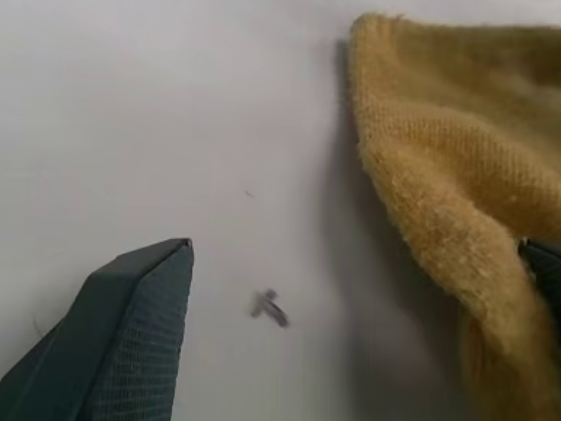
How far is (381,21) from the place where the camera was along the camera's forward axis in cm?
17.7

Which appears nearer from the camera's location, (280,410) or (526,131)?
(280,410)

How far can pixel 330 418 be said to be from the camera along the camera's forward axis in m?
0.093

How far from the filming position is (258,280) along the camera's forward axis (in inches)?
4.28

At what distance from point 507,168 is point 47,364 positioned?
0.102m

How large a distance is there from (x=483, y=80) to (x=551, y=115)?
0.022 meters

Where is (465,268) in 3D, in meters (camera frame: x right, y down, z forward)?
(0.030, 0.010, 0.092)

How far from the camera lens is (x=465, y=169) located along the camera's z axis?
12.6 centimetres

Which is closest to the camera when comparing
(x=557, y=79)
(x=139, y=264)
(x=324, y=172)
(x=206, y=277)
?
(x=139, y=264)

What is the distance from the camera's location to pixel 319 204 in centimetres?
12.5

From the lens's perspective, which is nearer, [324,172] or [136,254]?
[136,254]

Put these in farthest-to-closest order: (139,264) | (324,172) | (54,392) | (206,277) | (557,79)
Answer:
(557,79), (324,172), (206,277), (139,264), (54,392)

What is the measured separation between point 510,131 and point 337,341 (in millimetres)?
84

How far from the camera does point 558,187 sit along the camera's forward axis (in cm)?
12.3

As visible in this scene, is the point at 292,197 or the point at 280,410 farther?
the point at 292,197

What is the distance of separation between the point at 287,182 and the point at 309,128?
0.022 metres

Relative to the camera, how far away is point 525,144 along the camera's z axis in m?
0.148

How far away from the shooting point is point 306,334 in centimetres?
10.3

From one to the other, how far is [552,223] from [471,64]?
0.075 m

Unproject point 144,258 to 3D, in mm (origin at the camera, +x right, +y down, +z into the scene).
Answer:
(-20, 7, 87)

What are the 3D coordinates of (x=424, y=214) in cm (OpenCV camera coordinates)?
(2.7, 0.1, 10.5)

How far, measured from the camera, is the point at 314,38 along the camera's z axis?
0.580ft

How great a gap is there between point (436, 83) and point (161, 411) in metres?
0.121
